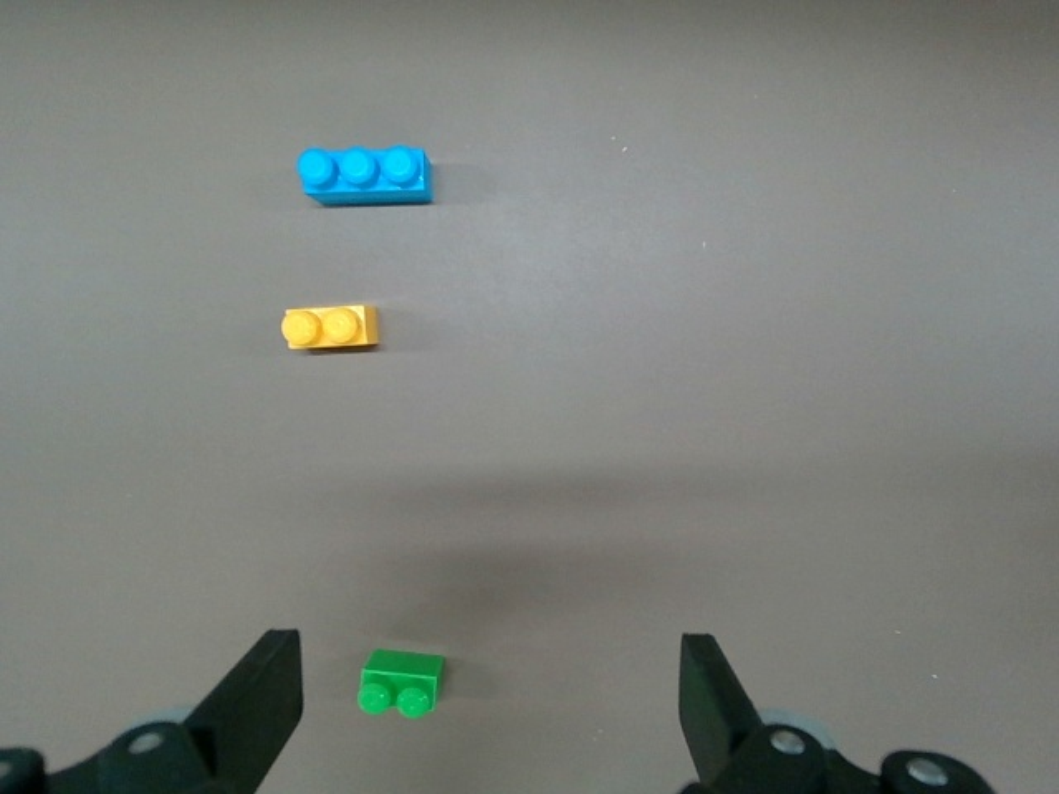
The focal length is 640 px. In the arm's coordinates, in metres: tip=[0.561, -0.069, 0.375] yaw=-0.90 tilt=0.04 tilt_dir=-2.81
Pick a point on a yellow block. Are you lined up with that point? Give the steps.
Yellow block: at (321, 326)
Going straight down, the gripper lands at: (528, 422)
Offset right in the picture ~ -0.156 m
Offset up in the picture ~ 0.084 m
Picture right, in the arm's axes = (cos(yaw), sin(yaw)) = (cos(-0.90), sin(-0.90)) = (0.622, -0.783)
Picture up, in the arm's axes = (-sin(yaw), cos(yaw)) = (0.783, 0.622)
Move = offset right * picture right + offset up * picture up = -0.156 * (0.622, -0.783) + 0.084 * (0.783, 0.622) = (-0.031, 0.174) m
Target = tip + move = (0.561, -0.069) + (-0.031, 0.174) = (0.530, 0.105) m
Length of the move = sqrt((-0.031)**2 + 0.174**2) = 0.177 m
Lined up (within 0.02 m)? 0.177 >= 0.02, so no
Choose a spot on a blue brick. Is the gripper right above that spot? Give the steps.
Blue brick: at (358, 174)
Going straight down, the gripper lands at: (528, 422)
Offset right in the picture ~ -0.122 m
Offset up in the picture ~ 0.197 m
Picture right, in the arm's axes = (cos(yaw), sin(yaw)) = (cos(-0.90), sin(-0.90)) = (0.622, -0.783)
Picture up, in the arm's axes = (-sin(yaw), cos(yaw)) = (0.783, 0.622)
Move = offset right * picture right + offset up * picture up = -0.122 * (0.622, -0.783) + 0.197 * (0.783, 0.622) = (0.078, 0.218) m
Target = tip + move = (0.561, -0.069) + (0.078, 0.218) = (0.639, 0.149) m
Length of the move = sqrt(0.078**2 + 0.218**2) = 0.232 m
Lined up (within 0.02 m)? 0.232 >= 0.02, so no
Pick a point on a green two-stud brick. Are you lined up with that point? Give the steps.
Green two-stud brick: at (402, 679)
Going straight down, the gripper lands at: (528, 422)
Offset right in the picture ~ -0.107 m
Offset up in the picture ~ -0.205 m
Picture right, in the arm's axes = (cos(yaw), sin(yaw)) = (cos(-0.90), sin(-0.90)) = (0.622, -0.783)
Picture up, in the arm's axes = (-sin(yaw), cos(yaw)) = (0.783, 0.622)
Move = offset right * picture right + offset up * picture up = -0.107 * (0.622, -0.783) + (-0.205) * (0.783, 0.622) = (-0.227, -0.044) m
Target = tip + move = (0.561, -0.069) + (-0.227, -0.044) = (0.334, -0.113) m
Length of the move = sqrt((-0.227)**2 + (-0.044)**2) = 0.231 m
Lined up (within 0.02 m)? 0.231 >= 0.02, so no
